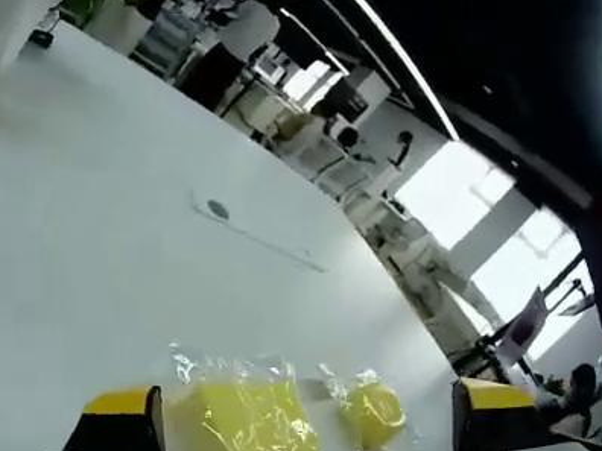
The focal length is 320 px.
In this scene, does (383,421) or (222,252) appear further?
(222,252)

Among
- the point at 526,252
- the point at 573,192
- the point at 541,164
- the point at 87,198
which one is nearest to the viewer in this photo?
the point at 87,198

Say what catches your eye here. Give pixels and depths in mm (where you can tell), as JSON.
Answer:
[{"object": "square yellow block", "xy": [239, 430], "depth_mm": 168}, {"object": "table", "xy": [14, 254]}, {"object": "flat paper strip", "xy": [257, 233], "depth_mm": 529}]

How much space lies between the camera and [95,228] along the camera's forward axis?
25.8cm

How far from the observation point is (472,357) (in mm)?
932

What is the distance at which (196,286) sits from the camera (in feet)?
1.04

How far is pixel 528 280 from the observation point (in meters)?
3.94

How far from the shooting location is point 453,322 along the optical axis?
2.10 metres

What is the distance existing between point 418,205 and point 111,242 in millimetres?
5666

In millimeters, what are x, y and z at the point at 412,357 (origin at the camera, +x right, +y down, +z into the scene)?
(233, 275, 605)

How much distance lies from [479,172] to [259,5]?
4.60m

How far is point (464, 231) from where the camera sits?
4805mm

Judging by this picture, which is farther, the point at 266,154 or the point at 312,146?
the point at 312,146

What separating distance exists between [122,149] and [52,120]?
117 millimetres

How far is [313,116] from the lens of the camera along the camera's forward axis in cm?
251.2

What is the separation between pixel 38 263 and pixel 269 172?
2.444 ft

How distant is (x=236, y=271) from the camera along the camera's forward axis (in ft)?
1.28

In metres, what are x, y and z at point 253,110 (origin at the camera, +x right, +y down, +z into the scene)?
(-0.895, -2.152, 5.692)
